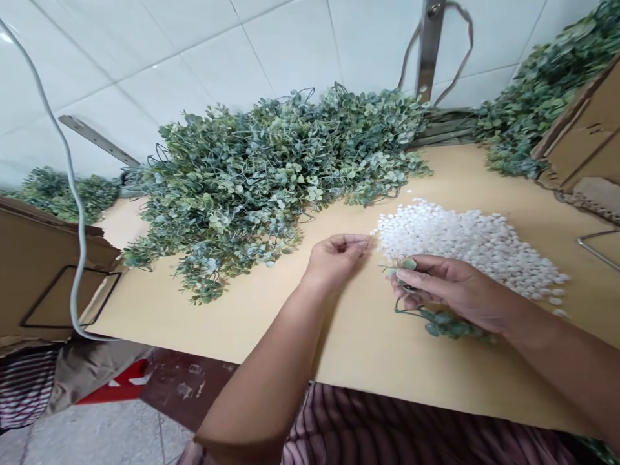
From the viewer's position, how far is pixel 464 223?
28.4cm

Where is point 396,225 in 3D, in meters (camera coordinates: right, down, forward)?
(0.139, -0.015, 0.323)

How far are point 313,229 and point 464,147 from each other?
0.380 meters

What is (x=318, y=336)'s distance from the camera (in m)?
0.229

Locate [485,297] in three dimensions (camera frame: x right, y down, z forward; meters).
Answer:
(0.137, 0.068, 0.154)

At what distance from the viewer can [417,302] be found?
0.211 meters

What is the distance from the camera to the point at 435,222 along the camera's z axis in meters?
0.291

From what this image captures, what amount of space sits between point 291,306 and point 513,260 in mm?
273

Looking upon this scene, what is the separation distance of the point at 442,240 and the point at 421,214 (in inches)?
2.84

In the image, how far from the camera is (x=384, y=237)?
0.314 meters

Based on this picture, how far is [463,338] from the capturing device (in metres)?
0.207

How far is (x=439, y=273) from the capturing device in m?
0.195

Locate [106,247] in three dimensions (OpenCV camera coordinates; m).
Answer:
(-0.513, 0.051, 0.523)

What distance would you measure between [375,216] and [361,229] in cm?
4.2

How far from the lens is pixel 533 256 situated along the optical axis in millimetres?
234

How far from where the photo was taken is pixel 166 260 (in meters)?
0.493

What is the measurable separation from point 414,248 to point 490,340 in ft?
0.474

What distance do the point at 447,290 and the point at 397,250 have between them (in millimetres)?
130
